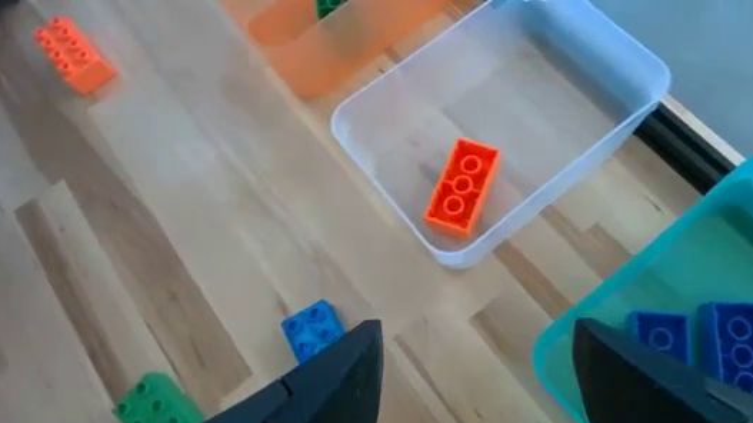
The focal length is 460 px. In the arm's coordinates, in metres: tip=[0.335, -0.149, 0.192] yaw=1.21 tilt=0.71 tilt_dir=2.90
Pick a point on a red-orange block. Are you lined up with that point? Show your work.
Red-orange block: at (467, 177)
Spot straight below the gripper: (488, 391)
Error right in the image ≈ -0.010 m
Error up in the image ≈ 0.139 m
Image right, in the arm's axes = (cos(yaw), sin(yaw)) = (cos(1.21), sin(1.21)) = (0.353, 0.936)
Image up, in the arm's axes = (-sin(yaw), cos(yaw)) = (-0.936, 0.353)
Move = error right × image right + error up × image up = -0.010 × (0.353, 0.936) + 0.139 × (-0.936, 0.353) = (-0.134, 0.040) m
New position = tip + move = (0.335, -0.149) + (-0.134, 0.040) = (0.201, -0.109) m
Length of the move = √((-0.134)² + 0.040²) = 0.140 m
Lined up (within 0.02 m)? 0.140 ≥ 0.02, so no
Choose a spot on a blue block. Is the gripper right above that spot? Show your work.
Blue block: at (737, 363)
Spot straight below the gripper: (488, 391)
Error right in the image ≈ 0.147 m
Error up in the image ≈ 0.014 m
Image right, in the arm's axes = (cos(yaw), sin(yaw)) = (cos(1.21), sin(1.21)) = (0.353, 0.936)
Image up, in the arm's axes = (-sin(yaw), cos(yaw)) = (-0.936, 0.353)
Move = error right × image right + error up × image up = 0.147 × (0.353, 0.936) + 0.014 × (-0.936, 0.353) = (0.039, 0.143) m
New position = tip + move = (0.335, -0.149) + (0.039, 0.143) = (0.374, -0.006) m
Length of the move = √(0.039² + 0.143²) = 0.148 m
Lined up (within 0.02 m)? 0.148 ≥ 0.02, so no
